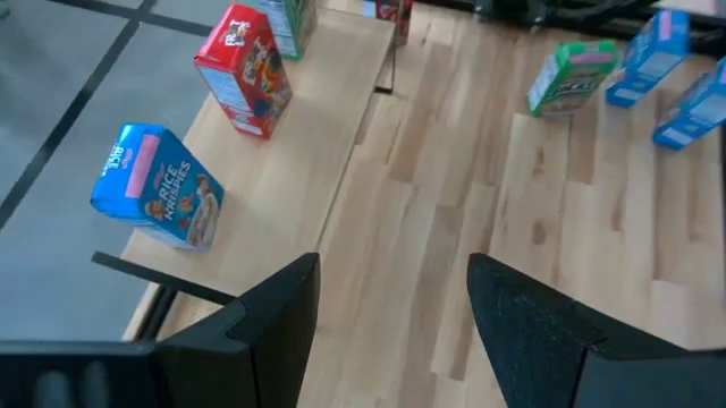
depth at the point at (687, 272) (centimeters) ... 50
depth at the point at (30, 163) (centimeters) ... 155
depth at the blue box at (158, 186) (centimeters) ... 30
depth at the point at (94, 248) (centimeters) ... 141
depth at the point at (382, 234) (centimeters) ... 54
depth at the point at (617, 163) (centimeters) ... 57
